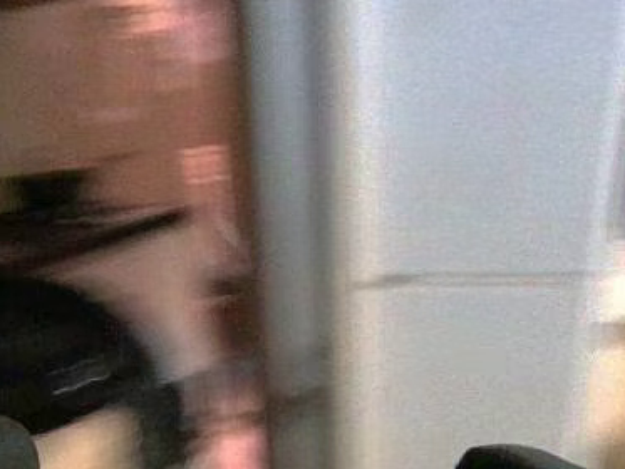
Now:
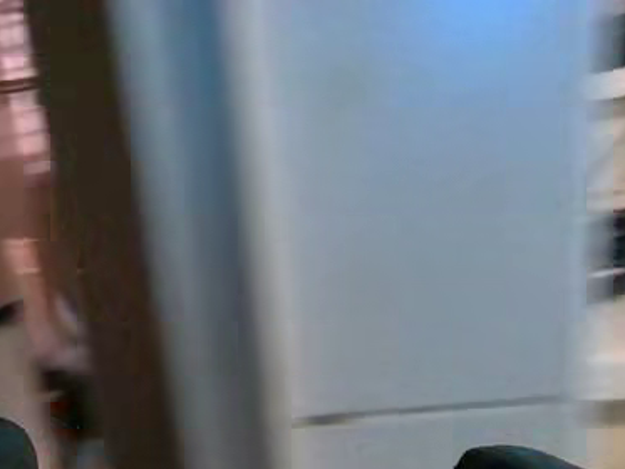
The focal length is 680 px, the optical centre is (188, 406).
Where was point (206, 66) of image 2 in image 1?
out of view
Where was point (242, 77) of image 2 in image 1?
out of view
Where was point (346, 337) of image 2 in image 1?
[412, 201]
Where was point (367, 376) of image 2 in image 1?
[430, 239]
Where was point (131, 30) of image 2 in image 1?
out of view
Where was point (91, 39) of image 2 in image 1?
out of view
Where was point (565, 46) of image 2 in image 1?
out of view
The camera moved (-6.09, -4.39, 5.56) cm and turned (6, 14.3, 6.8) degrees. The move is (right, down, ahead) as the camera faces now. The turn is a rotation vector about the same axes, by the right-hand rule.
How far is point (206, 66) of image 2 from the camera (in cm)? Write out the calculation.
Match in image 1: out of view, so can't triangulate
Depth: about 28.4 cm
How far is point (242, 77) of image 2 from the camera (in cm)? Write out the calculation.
Match in image 1: out of view, so can't triangulate
Depth: about 28.9 cm
